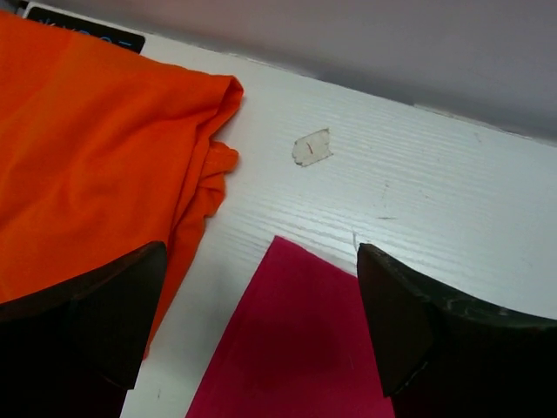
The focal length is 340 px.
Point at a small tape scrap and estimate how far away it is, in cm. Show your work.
Position in the image: (312, 148)
Opposite edges: (293, 156), (329, 141)
Apparent span = √((329 - 293)² + (156 - 141)²) = 39 px
Actual span ≈ 2.7 cm
Depth = focal length × actual span / apparent span = 340 × 2.7 / 39 = 23.5 cm
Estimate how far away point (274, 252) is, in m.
0.228
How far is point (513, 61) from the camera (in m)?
0.180
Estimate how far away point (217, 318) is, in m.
0.226
